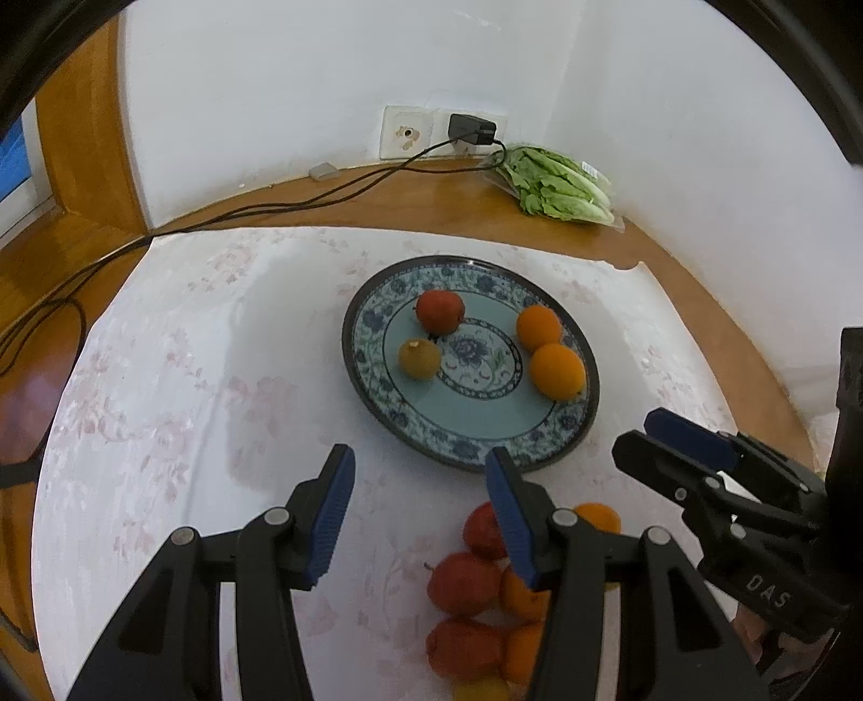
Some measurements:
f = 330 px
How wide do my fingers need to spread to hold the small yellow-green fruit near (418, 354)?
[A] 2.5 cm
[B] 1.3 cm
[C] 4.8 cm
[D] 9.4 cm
[A] 2.5 cm
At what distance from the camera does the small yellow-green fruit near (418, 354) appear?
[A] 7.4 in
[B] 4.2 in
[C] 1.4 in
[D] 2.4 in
[A] 7.4 in
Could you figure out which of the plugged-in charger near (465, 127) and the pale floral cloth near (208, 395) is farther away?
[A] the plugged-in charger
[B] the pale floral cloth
[A] the plugged-in charger
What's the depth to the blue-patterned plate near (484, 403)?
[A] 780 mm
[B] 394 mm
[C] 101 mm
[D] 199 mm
[D] 199 mm
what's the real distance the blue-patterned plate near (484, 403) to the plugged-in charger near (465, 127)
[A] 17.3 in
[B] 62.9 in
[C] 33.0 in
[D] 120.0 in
[A] 17.3 in
